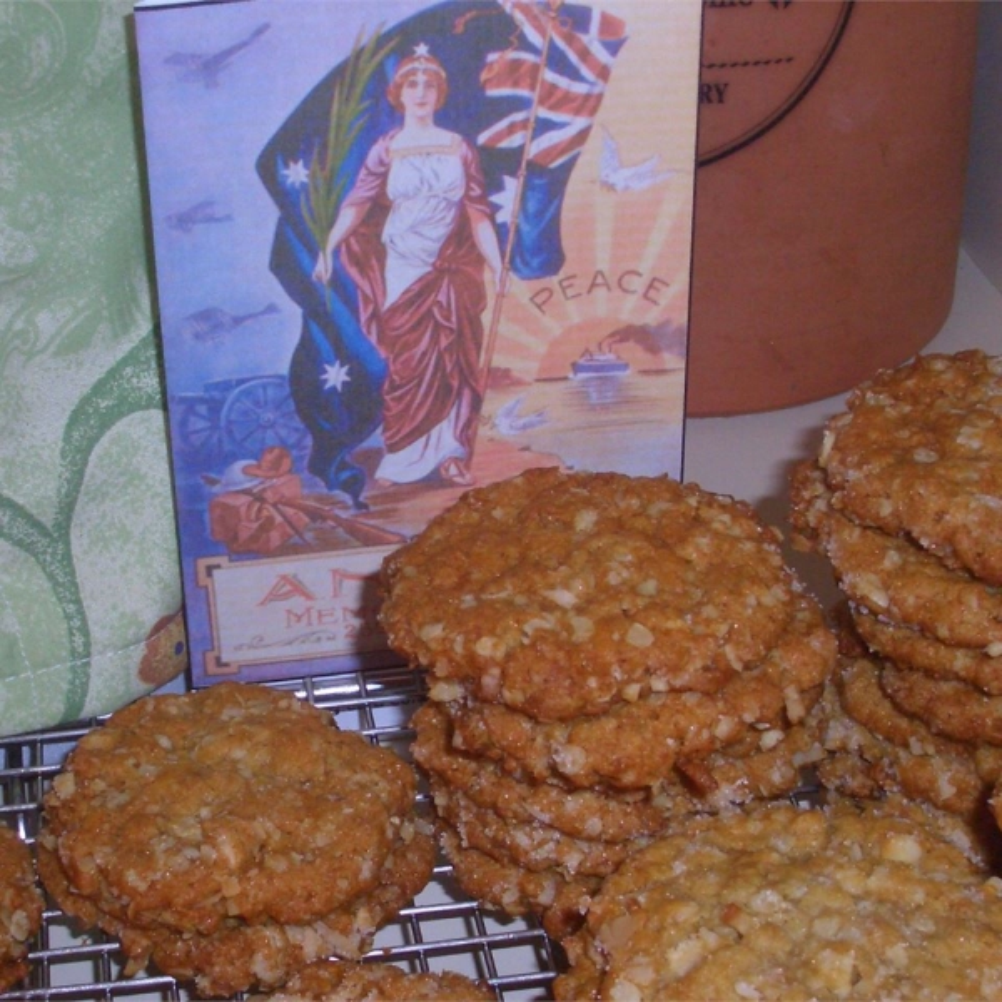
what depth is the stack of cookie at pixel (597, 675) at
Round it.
It's 39 centimeters away.

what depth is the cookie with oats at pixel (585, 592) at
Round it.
It's 40 centimeters away.

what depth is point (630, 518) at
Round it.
It's 42 centimeters away.

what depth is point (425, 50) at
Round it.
It's 42 centimeters away.

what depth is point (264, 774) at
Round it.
It's 41 centimeters away.

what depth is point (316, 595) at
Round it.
It's 47 centimeters away.

